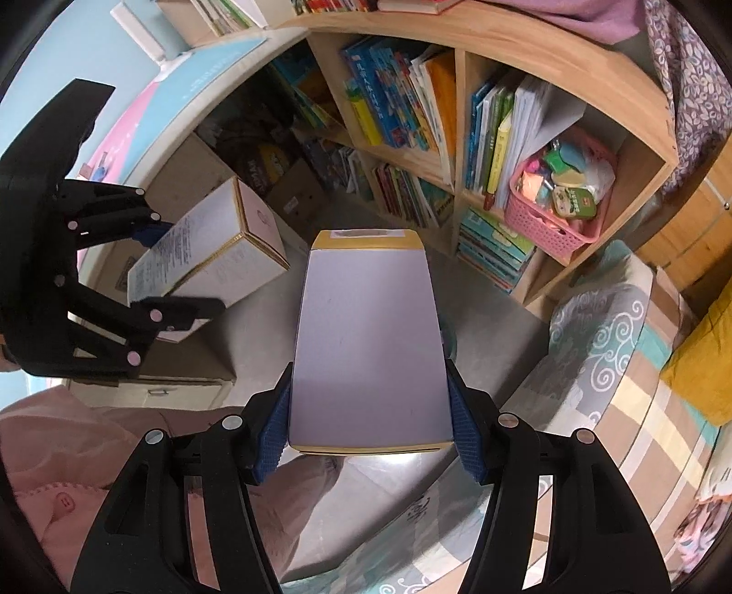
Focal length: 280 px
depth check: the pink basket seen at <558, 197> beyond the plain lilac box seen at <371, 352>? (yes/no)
yes

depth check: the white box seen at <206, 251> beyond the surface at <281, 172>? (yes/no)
no

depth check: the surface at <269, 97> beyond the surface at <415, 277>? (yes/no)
yes

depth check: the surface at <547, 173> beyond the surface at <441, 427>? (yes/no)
yes

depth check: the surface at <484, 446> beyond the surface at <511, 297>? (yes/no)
no

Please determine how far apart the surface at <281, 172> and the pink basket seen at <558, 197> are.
0.742m

